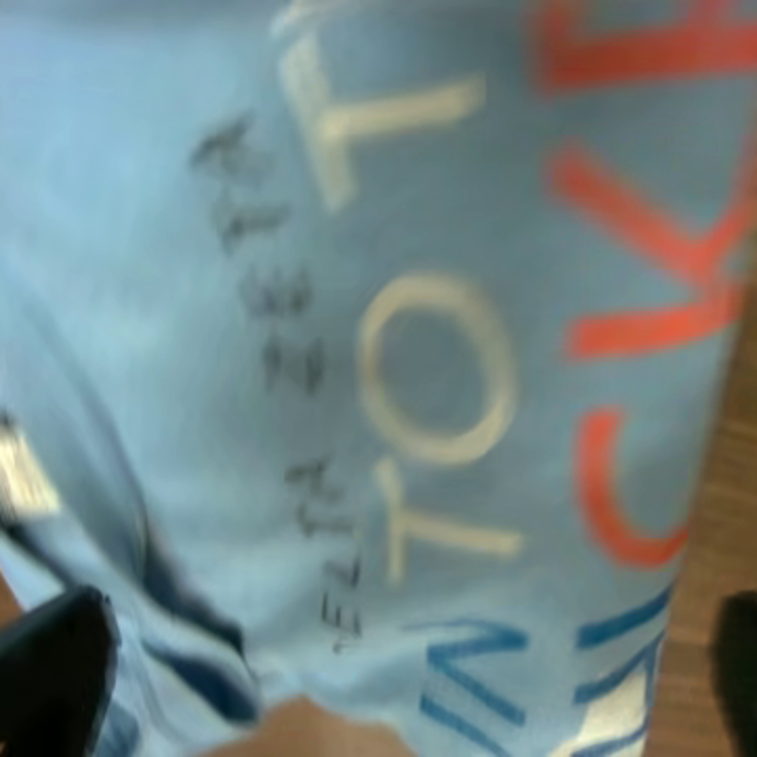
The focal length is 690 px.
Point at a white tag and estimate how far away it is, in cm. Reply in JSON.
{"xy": [24, 490], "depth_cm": 22.3}
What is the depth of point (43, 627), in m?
0.078
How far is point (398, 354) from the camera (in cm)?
18.9
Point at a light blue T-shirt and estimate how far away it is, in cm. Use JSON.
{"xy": [308, 244], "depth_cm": 17.9}
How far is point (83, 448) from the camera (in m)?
0.213
